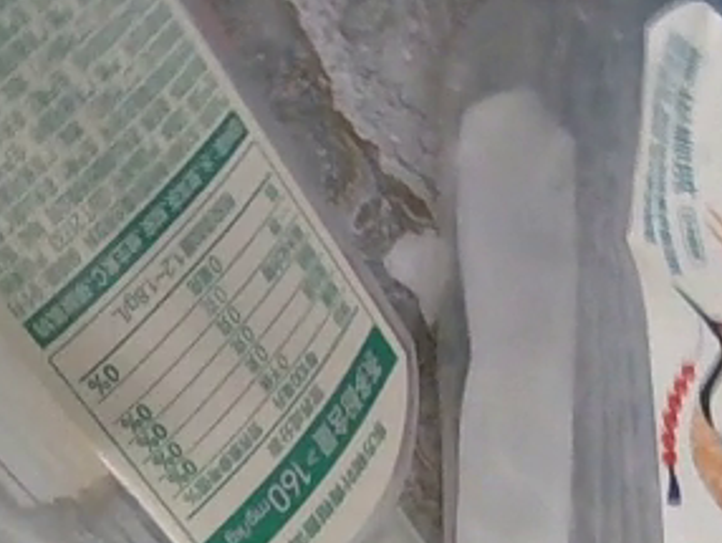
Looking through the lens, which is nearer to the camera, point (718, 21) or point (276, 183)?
point (276, 183)

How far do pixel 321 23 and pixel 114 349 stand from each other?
0.12m

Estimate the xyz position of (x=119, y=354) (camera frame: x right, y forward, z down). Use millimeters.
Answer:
(-26, 105, 9)

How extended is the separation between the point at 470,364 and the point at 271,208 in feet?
0.36

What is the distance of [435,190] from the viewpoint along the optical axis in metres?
0.24

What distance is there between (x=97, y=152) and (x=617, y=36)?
0.13 m

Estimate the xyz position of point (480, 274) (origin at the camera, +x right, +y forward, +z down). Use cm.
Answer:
(2.5, 22.0, 0.1)

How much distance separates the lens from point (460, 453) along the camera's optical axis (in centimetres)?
22.1

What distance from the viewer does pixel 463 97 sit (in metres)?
0.24

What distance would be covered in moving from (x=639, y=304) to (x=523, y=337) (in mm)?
23

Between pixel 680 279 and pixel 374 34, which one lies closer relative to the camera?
pixel 680 279

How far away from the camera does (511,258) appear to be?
0.21 meters

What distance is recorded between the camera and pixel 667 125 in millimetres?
208

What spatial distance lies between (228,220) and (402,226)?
0.12 meters

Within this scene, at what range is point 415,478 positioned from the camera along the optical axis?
22.9cm

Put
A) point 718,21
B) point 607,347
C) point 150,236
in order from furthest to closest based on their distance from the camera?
point 718,21 > point 607,347 > point 150,236

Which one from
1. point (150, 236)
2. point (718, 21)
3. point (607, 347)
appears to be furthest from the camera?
point (718, 21)

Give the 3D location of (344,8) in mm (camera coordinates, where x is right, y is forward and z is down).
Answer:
(-4, 218, -55)

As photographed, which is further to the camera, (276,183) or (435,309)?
(435,309)

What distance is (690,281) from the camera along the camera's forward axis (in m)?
0.20

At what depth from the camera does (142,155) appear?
0.11 m

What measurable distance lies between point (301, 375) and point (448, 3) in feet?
0.46

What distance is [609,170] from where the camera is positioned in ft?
0.65
